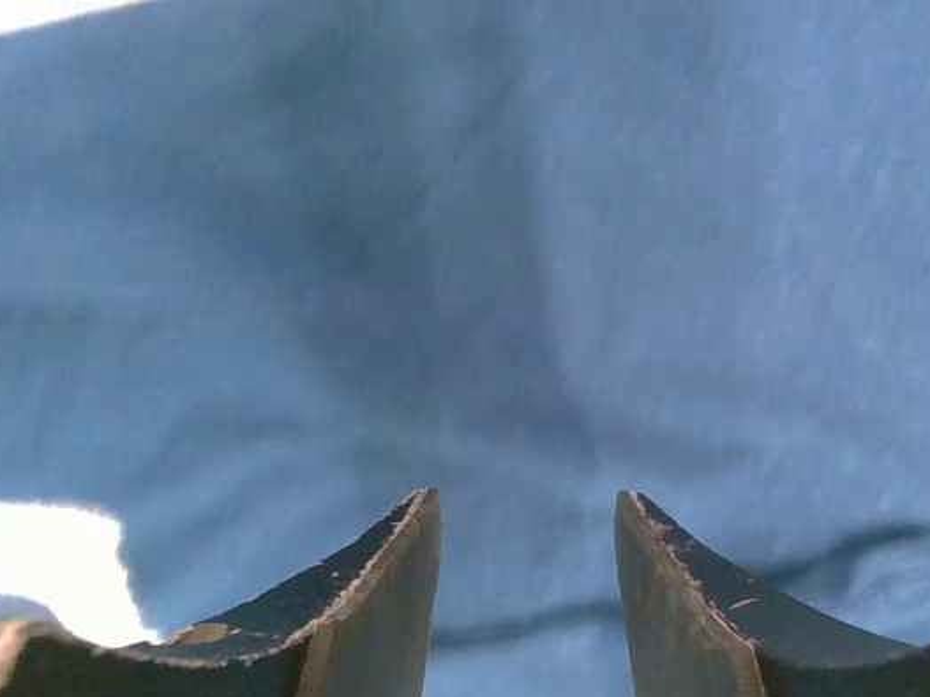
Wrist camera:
### Does the TCP fall short of the cloth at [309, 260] after 0.02 meters along its heading?
yes

### Must the end effector translate rightward to align with the cloth?
no

